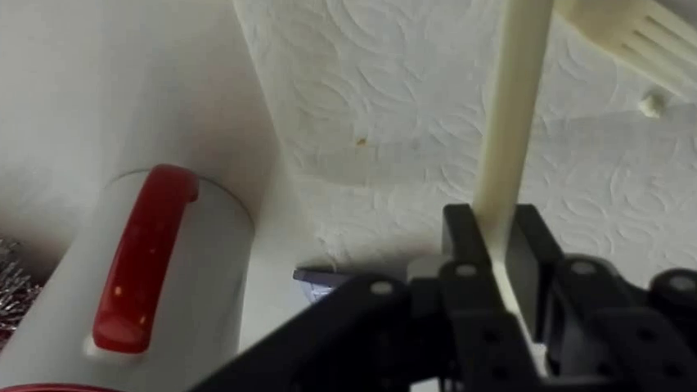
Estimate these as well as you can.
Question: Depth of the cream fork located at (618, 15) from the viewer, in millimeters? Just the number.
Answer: 215

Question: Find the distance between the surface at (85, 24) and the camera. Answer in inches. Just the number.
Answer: 9.0

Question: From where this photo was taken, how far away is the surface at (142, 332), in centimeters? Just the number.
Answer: 18.7

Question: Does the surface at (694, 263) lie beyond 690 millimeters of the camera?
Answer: no

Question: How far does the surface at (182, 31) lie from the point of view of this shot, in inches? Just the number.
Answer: 8.9

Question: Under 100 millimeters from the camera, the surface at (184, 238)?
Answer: no

